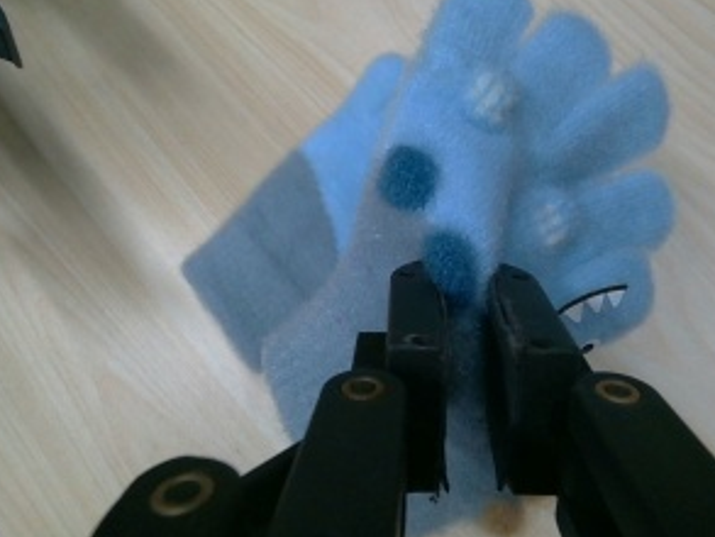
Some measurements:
the flat glove @ (272, 237) camera distance (metres): 0.204
the surface at (640, 37) distance to camera (metres): 0.204
the surface at (374, 484) z-depth (metres): 0.052
the surface at (381, 401) depth value (metres): 0.062
greater camera distance (the surface at (667, 333), the surface at (208, 47)): surface at (208, 47)
true distance the flat glove @ (272, 237) to the surface at (67, 233) (metres): 0.099
distance camera to the surface at (67, 233) (metres): 0.239
